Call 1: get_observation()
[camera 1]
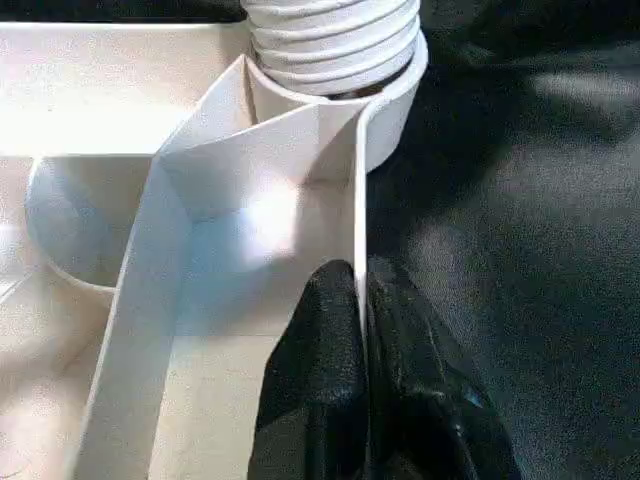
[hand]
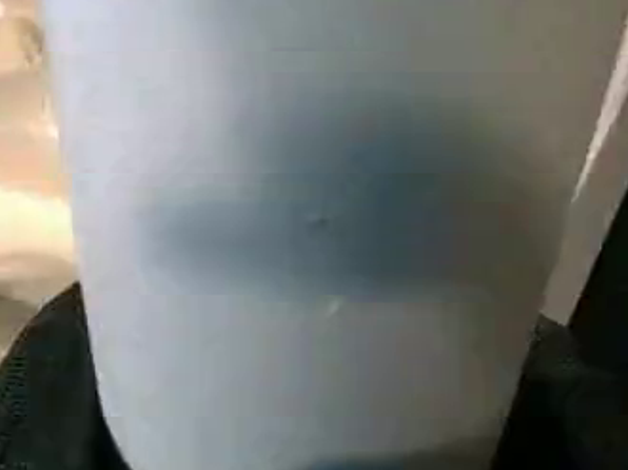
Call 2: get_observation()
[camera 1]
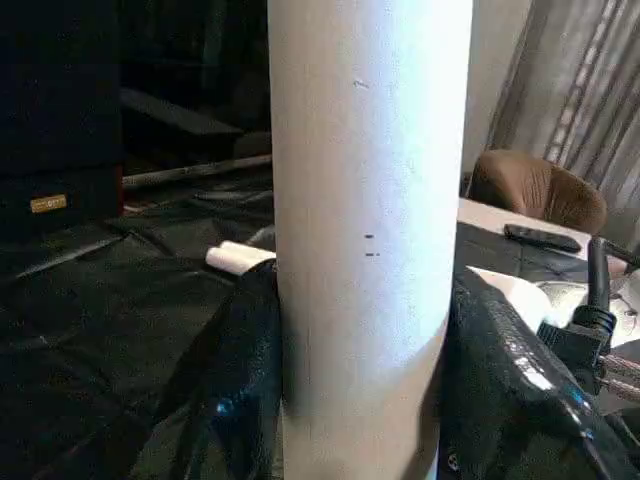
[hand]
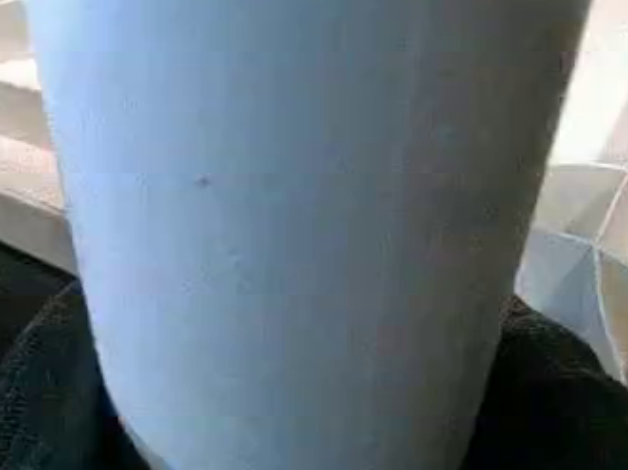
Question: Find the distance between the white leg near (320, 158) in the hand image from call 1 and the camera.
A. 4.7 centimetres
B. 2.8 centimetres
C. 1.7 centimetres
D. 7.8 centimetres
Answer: A.

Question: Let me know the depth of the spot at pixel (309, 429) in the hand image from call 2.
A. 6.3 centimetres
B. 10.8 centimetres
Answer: A.

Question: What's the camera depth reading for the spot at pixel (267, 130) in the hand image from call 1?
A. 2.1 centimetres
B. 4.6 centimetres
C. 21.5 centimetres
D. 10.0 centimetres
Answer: B.

